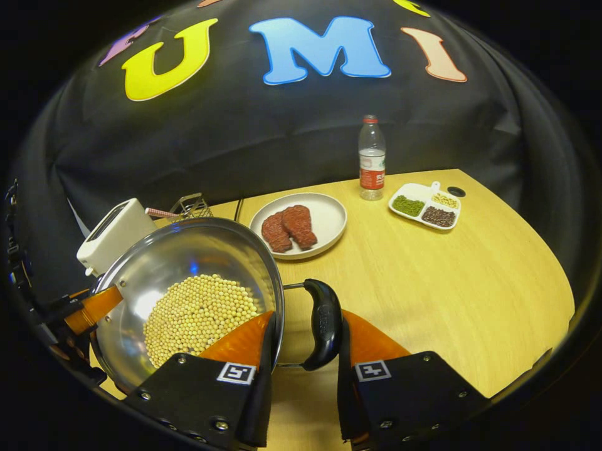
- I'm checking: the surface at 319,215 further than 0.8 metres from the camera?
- no
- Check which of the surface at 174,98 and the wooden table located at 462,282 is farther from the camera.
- the surface at 174,98
